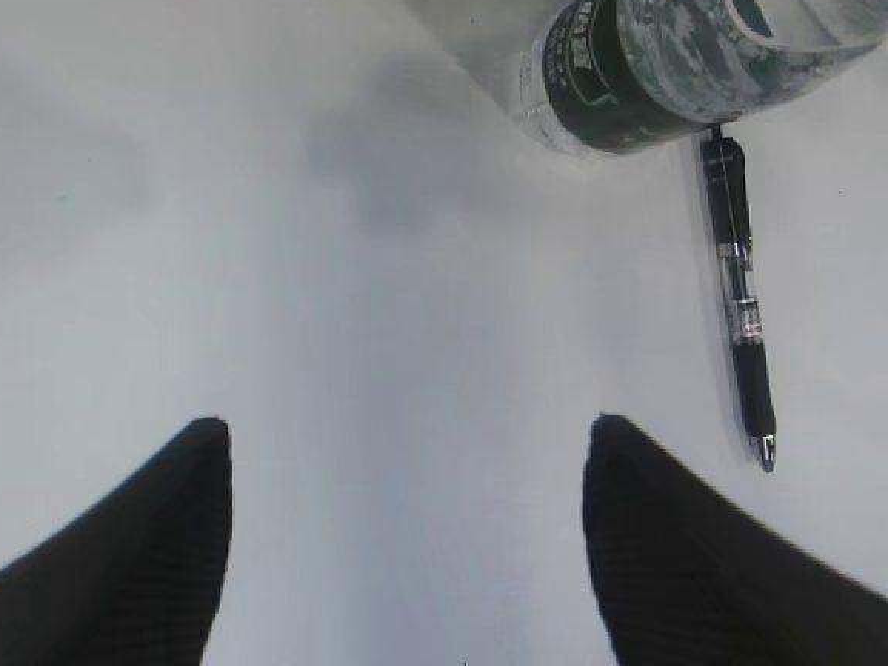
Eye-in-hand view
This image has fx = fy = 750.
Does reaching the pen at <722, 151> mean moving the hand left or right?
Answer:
right
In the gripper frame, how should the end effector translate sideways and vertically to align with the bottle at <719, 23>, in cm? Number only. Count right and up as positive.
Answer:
[7.6, 6.2]
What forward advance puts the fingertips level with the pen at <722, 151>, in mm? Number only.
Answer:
203
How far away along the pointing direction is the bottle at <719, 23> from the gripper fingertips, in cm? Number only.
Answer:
9.4
